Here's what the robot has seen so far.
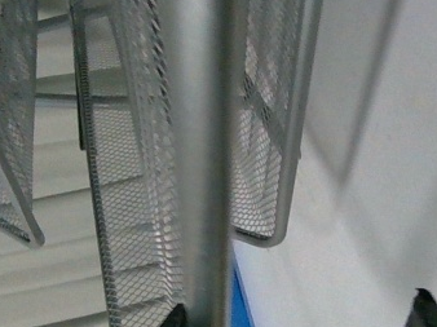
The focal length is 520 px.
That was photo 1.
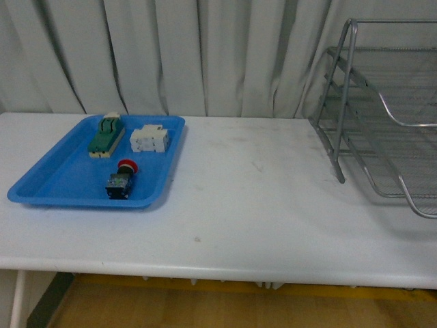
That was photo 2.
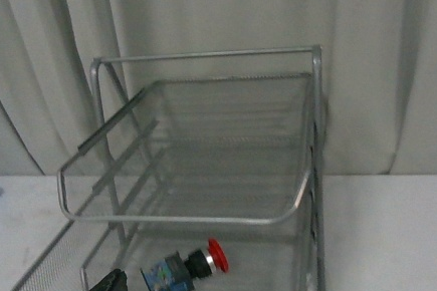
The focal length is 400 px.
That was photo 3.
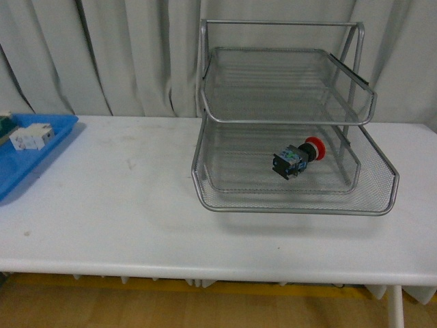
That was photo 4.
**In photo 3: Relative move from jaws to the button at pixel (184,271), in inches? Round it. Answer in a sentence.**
I can touch the button at pixel (184,271) with my fingertips by moving 2 inches to the left, 8 inches down and 8 inches forward.

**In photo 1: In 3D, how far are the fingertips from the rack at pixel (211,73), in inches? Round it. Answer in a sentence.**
Measured at the fingertips, my distance to the rack at pixel (211,73) is 2 inches.

